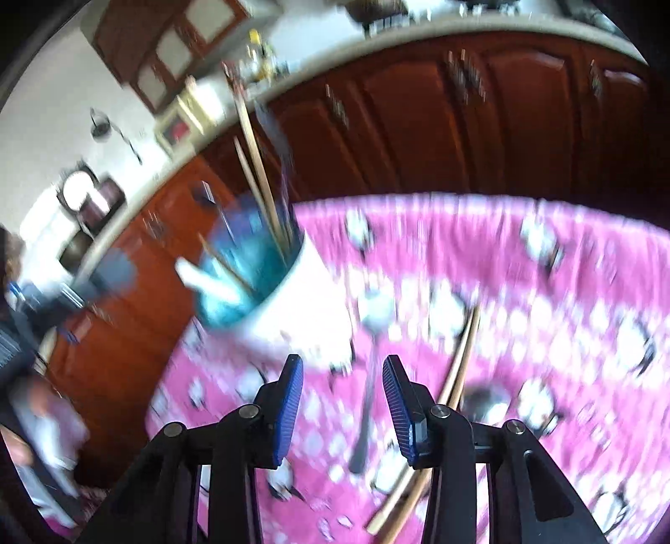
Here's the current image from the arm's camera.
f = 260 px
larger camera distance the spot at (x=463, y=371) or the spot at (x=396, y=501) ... The spot at (x=463, y=371)
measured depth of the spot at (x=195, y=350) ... 369 mm
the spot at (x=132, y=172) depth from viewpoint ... 1085 mm
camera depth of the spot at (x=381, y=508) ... 147 mm
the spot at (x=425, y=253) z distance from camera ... 236 mm
